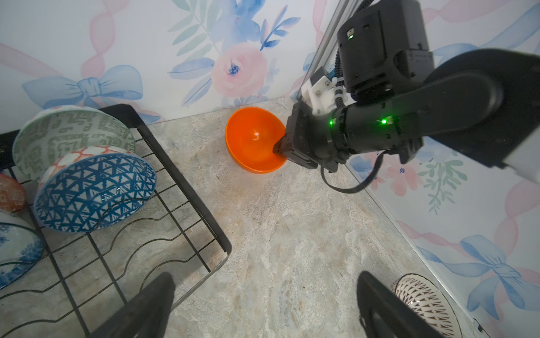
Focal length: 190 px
Estimate the distance between the camera and the grey-green patterned bowl at pixel (70, 131).
A. 92 mm
B. 151 mm
C. 248 mm
-> C.
Which of point (50, 311) or the dark-blue geometric bowl at pixel (93, 193) is the shorter distance from the camera?
A. point (50, 311)
B. the dark-blue geometric bowl at pixel (93, 193)
-> A.
From this vantage point, how far off is the plain orange bowl at pixel (251, 140)?
A. 1226 mm
B. 702 mm
C. 2141 mm
D. 402 mm
-> D.
Depth to the orange-white patterned bowl at pixel (87, 153), please.
A. 420 mm
B. 203 mm
C. 292 mm
D. 604 mm
-> B.
Is it point (240, 286) or point (454, 200) that's farther from the camera?
A. point (240, 286)
B. point (454, 200)
-> B.
Say whether point (346, 133) sits closer to the lens than point (483, 235) does.
A. No
B. Yes
-> B.
Measure the grey-green patterned bowl at pixel (70, 131) to the orange-white patterned bowl at pixel (87, 153), straight line.
A. 85 mm
B. 25 mm
C. 46 mm
-> A.
From this vantage point, how far off is point (127, 75)?
A. 143 mm
B. 315 mm
-> B.
